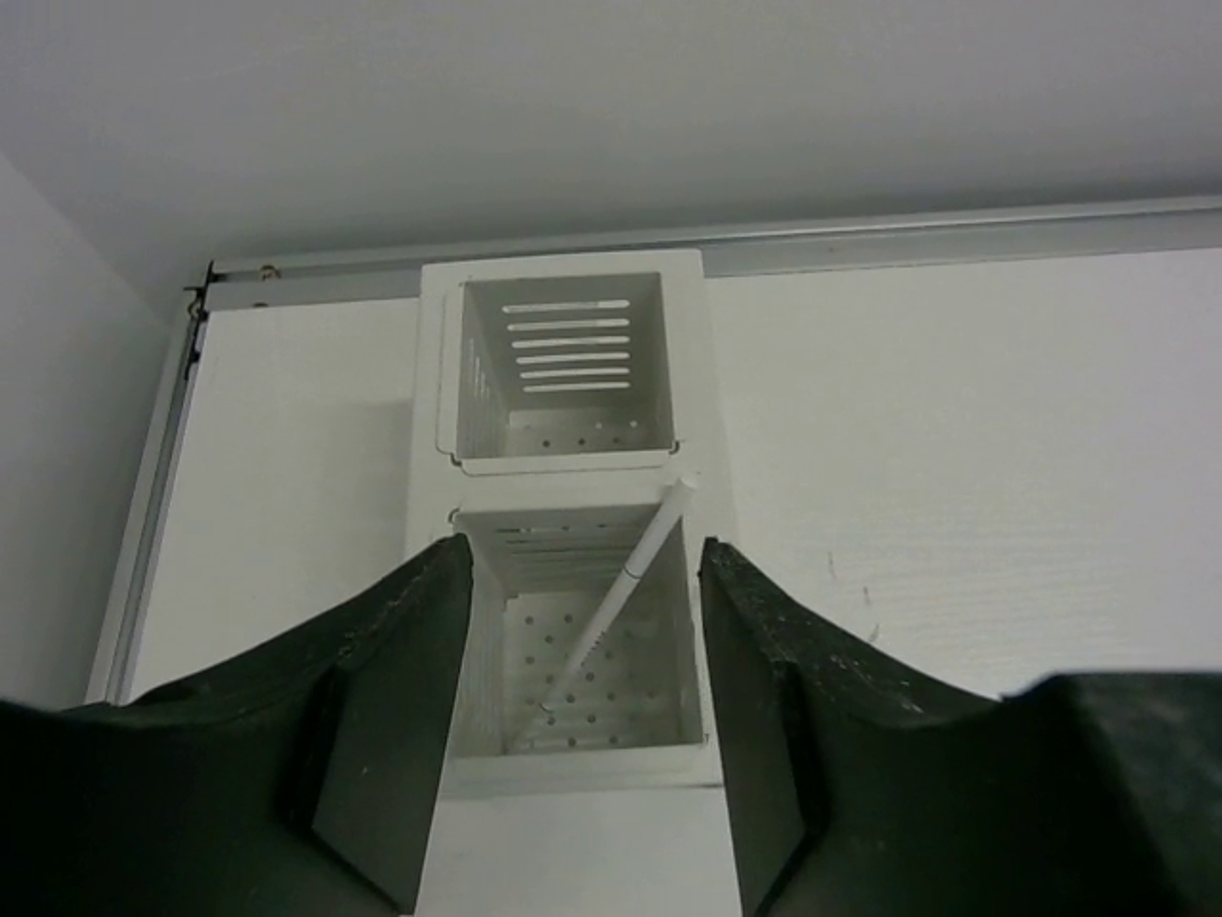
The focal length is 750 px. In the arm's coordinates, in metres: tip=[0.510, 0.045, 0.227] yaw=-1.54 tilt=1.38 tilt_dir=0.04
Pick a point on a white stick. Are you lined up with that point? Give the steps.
White stick: at (676, 501)
Going straight down, the gripper lands at: (627, 722)
Error right in the picture ≈ 0.021 m
Error up in the picture ≈ 0.046 m
Picture right, in the arm's axes = (cos(yaw), sin(yaw)) = (cos(-1.54), sin(-1.54)) = (0.031, -1.000)
Picture up, in the arm's axes = (-sin(yaw), cos(yaw)) = (1.000, 0.031)
Move = error right × picture right + error up × picture up = 0.021 × (0.031, -1.000) + 0.046 × (1.000, 0.031) = (0.047, -0.020) m
New position = tip + move = (0.510, 0.045) + (0.047, -0.020) = (0.557, 0.025) m
Length of the move = √(0.047² + (-0.020)²) = 0.051 m
Lined up (within 0.02 m)? 0.051 ≥ 0.02, so no
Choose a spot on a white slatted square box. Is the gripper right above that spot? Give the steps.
White slatted square box: at (566, 386)
Going straight down, the gripper lands at: (627, 722)
Error right in the picture ≈ -0.025 m
Error up in the picture ≈ 0.146 m
Picture right, in the arm's axes = (cos(yaw), sin(yaw)) = (cos(-1.54), sin(-1.54)) = (0.031, -1.000)
Picture up, in the arm's axes = (-sin(yaw), cos(yaw)) = (1.000, 0.031)
Move = error right × picture right + error up × picture up = -0.025 × (0.031, -1.000) + 0.146 × (1.000, 0.031) = (0.145, 0.030) m
New position = tip + move = (0.510, 0.045) + (0.145, 0.030) = (0.655, 0.075) m
Length of the move = √(0.145² + 0.030²) = 0.148 m
Lined up (within 0.02 m)? 0.148 ≥ 0.02, so no
